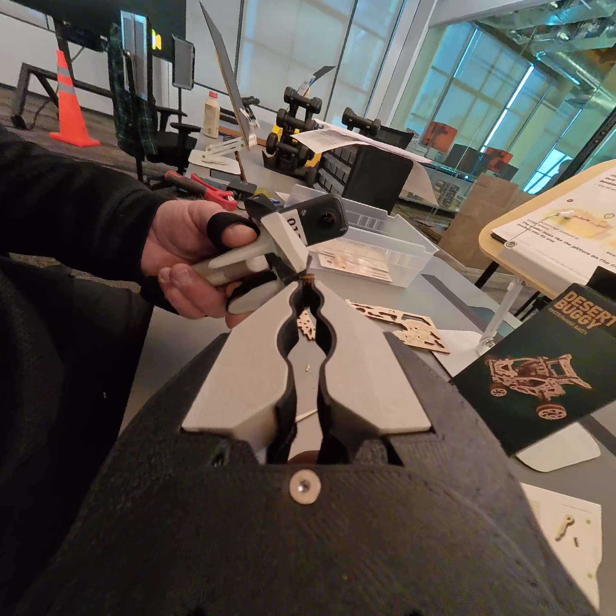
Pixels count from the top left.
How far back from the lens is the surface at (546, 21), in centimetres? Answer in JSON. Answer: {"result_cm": 322.6}
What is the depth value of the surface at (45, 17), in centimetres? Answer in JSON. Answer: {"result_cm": 296.5}
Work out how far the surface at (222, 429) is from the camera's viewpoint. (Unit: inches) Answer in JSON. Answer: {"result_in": 2.5}
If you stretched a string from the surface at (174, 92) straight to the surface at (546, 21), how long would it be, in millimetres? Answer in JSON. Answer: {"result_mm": 4935}
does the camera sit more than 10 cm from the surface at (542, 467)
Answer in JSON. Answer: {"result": true}
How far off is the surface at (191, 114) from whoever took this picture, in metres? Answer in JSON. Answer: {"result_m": 3.850}
